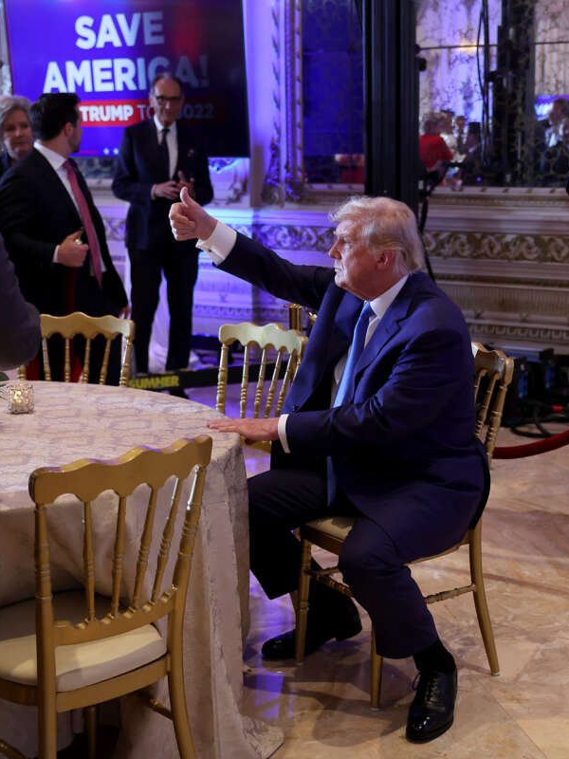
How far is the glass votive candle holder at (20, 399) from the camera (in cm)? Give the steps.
Opposite edges: (20, 380), (20, 414)
True size ≈ 8.7 cm
Apparent size = 414 - 380 = 34 px
Focal length ≈ 1090 px
Depth = focal length · true size / apparent size = 1090 · 8.7 / 34 = 278.9 cm
